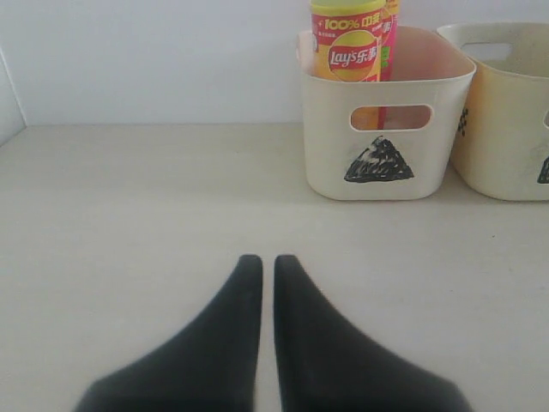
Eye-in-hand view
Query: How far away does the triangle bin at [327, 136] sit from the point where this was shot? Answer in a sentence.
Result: The z-distance from the camera to the triangle bin at [327, 136] is 0.441 m.
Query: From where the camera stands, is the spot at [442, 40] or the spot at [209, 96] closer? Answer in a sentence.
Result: Between the spot at [442, 40] and the spot at [209, 96], the one more in the foreground is the spot at [442, 40].
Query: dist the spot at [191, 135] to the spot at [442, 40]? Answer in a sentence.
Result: As the crow flies, the spot at [191, 135] to the spot at [442, 40] is 0.379 m.
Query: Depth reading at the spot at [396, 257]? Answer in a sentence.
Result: In camera coordinates, the spot at [396, 257] has a depth of 0.404 m.
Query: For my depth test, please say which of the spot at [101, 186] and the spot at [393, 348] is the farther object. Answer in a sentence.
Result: For the spot at [101, 186] versus the spot at [393, 348], the deeper object is the spot at [101, 186].
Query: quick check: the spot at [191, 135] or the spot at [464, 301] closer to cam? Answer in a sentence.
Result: Between the spot at [191, 135] and the spot at [464, 301], the one closer to the camera is the spot at [464, 301].
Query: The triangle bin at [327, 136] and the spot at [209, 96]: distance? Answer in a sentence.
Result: The direct distance between the triangle bin at [327, 136] and the spot at [209, 96] works out to 0.296 m.
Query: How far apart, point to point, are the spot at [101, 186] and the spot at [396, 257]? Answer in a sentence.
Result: The spot at [101, 186] and the spot at [396, 257] are 0.369 m apart.
